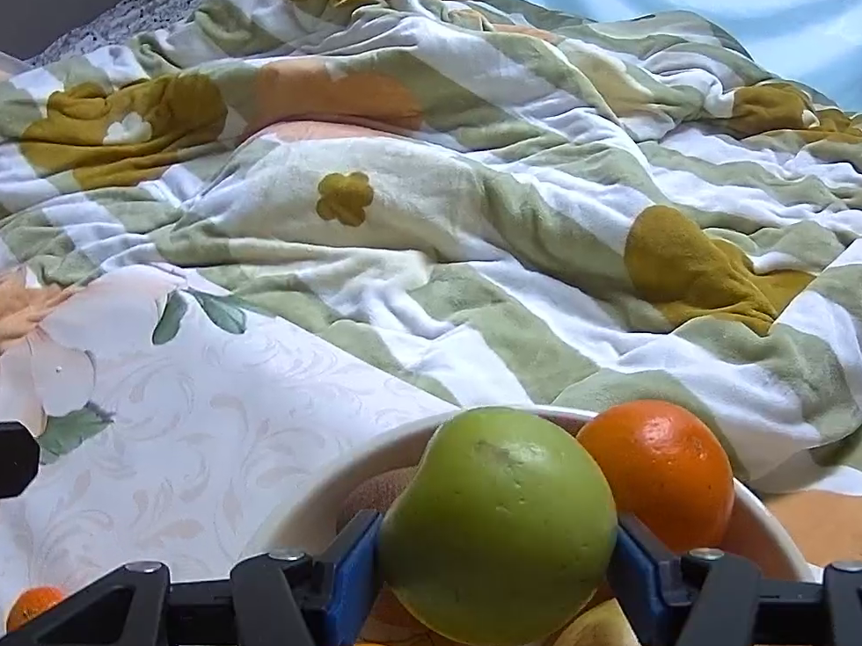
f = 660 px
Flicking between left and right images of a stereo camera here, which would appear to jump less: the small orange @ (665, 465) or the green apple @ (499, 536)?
The small orange
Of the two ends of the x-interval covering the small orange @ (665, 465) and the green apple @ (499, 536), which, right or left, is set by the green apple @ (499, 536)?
Left
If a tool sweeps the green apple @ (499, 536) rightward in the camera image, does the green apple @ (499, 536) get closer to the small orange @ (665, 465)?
Yes
